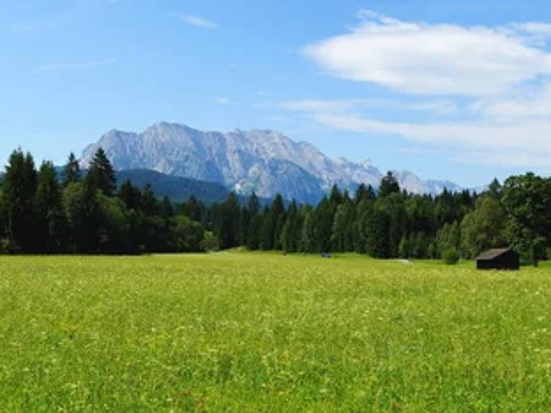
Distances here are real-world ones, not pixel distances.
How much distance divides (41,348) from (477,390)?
10015 mm

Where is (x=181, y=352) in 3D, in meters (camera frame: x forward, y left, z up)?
(17.03, 2.12, -3.27)

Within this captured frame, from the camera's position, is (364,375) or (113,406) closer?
(113,406)

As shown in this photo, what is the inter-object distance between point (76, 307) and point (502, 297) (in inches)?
636

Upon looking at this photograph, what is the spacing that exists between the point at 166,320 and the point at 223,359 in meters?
7.32

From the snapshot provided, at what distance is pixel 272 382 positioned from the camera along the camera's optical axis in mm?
13812

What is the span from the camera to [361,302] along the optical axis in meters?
28.0

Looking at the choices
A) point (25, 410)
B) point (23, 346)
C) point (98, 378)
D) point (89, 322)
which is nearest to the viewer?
point (25, 410)

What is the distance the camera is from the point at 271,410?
38.9ft

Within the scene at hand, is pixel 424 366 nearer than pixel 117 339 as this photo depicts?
Yes

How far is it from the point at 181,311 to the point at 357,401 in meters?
14.1

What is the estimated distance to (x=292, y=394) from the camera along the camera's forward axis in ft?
42.4

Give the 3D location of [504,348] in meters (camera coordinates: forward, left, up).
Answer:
(17.15, -5.18, -3.22)

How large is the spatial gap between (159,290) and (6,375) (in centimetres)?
1990

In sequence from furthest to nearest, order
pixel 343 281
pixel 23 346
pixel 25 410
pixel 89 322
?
pixel 343 281 → pixel 89 322 → pixel 23 346 → pixel 25 410

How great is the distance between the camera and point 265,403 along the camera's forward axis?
12344mm

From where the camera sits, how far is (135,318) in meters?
23.3

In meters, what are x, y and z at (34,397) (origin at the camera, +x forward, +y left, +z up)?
(12.67, 4.02, -3.20)

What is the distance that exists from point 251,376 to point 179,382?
4.57ft

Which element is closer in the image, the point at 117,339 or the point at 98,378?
the point at 98,378

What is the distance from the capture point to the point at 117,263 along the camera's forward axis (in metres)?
70.8

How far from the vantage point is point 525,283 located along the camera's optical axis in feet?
133

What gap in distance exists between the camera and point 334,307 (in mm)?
26272
